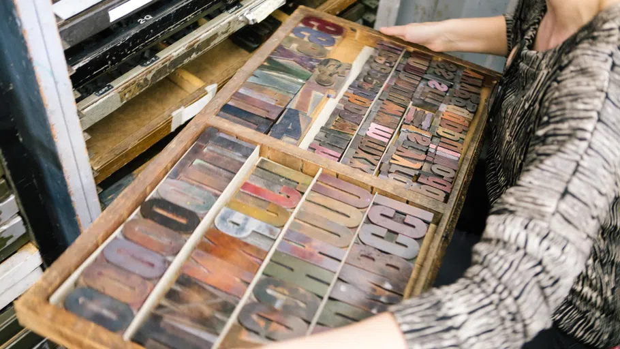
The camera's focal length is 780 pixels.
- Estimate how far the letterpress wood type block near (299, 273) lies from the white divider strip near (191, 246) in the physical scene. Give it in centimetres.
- about 11.8 centimetres
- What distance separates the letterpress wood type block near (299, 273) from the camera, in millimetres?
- about 813 millimetres
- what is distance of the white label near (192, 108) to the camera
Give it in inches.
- about 41.4 inches
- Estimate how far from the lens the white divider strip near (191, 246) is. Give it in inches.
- about 32.3 inches
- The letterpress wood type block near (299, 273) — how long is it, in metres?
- about 0.067 metres
